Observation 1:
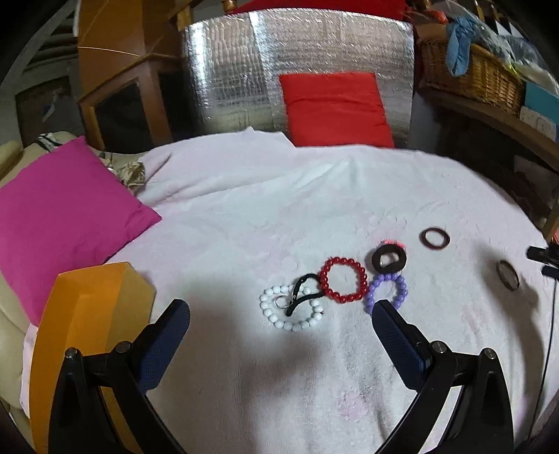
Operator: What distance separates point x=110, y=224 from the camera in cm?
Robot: 32.4
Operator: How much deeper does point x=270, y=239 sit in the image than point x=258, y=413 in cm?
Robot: 17.1
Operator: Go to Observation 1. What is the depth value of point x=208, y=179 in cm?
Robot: 48.1
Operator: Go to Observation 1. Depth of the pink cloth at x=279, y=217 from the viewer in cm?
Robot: 35.7
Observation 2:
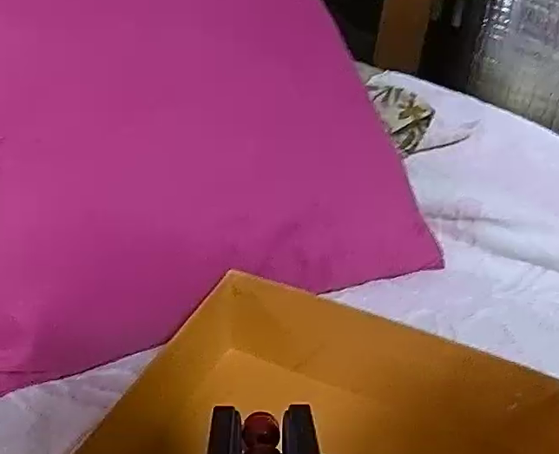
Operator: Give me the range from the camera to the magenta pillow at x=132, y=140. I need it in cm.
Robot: 29.2
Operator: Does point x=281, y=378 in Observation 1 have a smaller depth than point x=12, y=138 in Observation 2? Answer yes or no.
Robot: Yes.
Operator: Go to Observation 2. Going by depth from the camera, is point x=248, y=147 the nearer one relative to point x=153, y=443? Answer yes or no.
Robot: No.
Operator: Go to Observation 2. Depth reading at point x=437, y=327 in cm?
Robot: 38.7
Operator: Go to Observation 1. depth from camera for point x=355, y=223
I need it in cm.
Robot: 32.1
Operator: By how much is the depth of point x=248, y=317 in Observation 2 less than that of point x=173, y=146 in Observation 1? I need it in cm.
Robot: 23.5
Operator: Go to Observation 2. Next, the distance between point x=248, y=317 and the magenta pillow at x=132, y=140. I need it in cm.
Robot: 12.2
